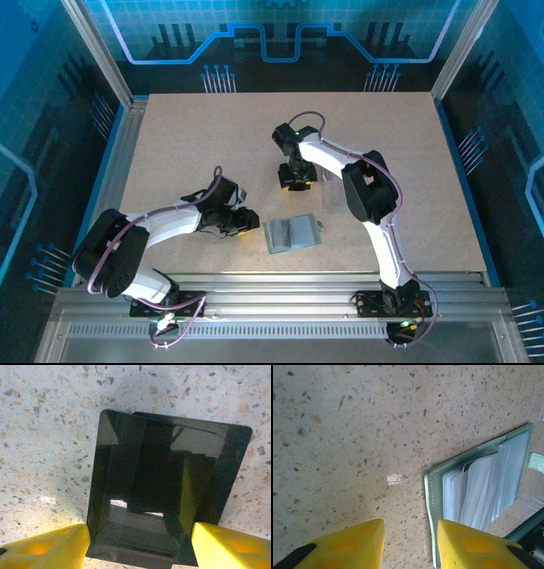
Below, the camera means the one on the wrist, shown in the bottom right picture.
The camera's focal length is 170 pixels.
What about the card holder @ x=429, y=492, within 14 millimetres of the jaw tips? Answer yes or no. No
